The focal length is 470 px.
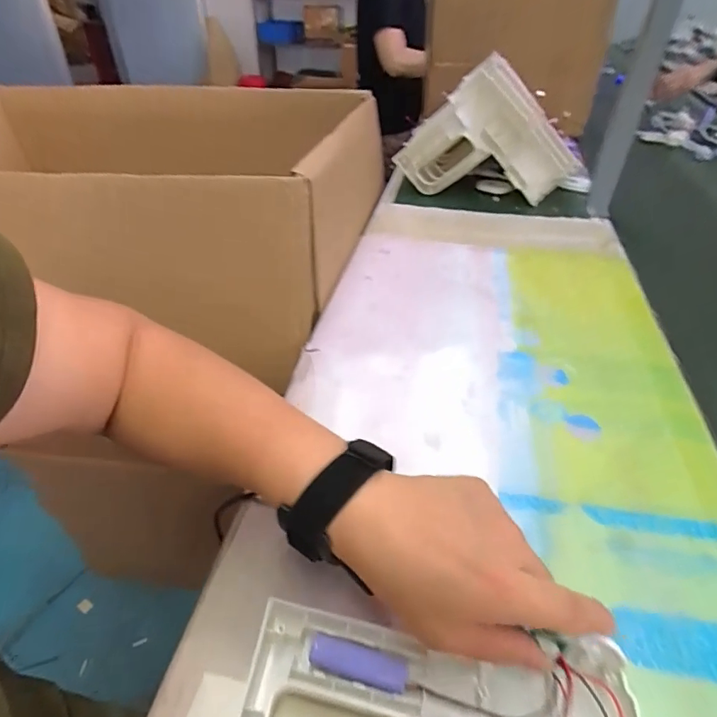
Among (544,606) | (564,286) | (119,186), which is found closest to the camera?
(544,606)

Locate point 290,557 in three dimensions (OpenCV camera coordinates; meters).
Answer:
(-0.044, 0.129, 0.304)

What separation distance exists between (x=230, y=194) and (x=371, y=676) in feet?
1.304

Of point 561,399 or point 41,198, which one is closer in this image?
point 561,399

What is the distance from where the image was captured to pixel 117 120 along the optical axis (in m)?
0.851

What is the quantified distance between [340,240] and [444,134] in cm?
25.4

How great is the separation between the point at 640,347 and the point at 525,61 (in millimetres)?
982

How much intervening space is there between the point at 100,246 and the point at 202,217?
12.8 cm

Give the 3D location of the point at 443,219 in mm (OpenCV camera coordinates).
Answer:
(125, -203, 688)

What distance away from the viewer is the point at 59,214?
0.479m

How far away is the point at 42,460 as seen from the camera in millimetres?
716

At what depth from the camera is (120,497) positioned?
2.482 ft

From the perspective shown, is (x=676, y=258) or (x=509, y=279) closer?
(x=509, y=279)

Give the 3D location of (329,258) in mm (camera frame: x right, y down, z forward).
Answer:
(-37, -130, 609)

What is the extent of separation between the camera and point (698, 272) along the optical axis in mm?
791

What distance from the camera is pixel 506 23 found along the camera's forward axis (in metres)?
1.032

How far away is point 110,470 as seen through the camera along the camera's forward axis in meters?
0.734

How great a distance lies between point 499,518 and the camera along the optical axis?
22.5 centimetres

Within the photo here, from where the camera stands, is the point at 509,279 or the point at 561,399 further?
the point at 509,279

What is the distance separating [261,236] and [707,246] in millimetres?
755

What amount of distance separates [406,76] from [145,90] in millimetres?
914

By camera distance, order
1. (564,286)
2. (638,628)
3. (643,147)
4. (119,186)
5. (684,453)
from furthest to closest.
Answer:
(643,147) → (564,286) → (119,186) → (684,453) → (638,628)

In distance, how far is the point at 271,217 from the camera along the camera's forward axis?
1.504 feet
